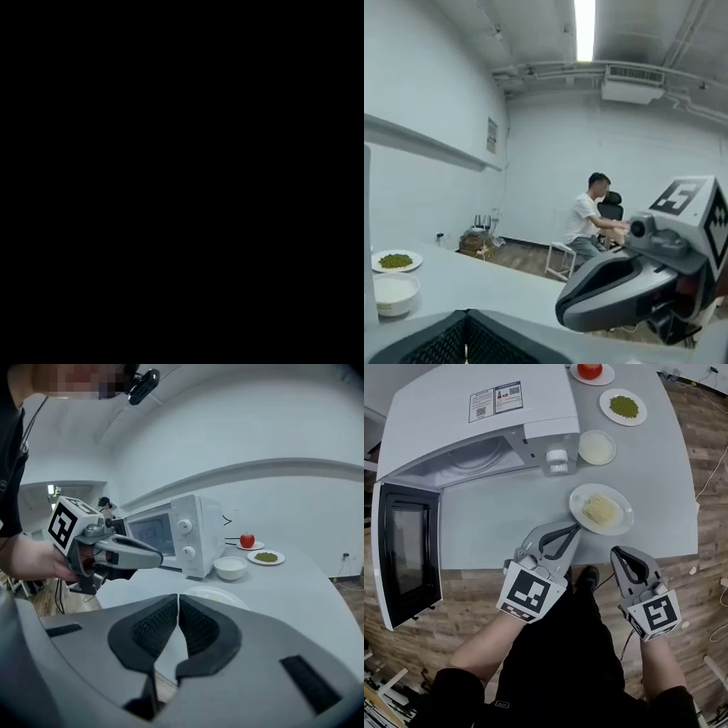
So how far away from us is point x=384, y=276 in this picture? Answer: I'd estimate 0.19 m.
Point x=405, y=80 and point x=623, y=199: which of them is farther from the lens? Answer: Point x=623, y=199 lies farther out.
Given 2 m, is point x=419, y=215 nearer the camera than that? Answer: yes
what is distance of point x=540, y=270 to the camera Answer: 2.32 m or so.
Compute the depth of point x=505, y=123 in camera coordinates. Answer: Looks like 3.65 m.
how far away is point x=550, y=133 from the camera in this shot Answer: It's roughly 3.69 m from the lens.
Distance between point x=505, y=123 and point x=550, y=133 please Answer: Estimated: 0.90 m.
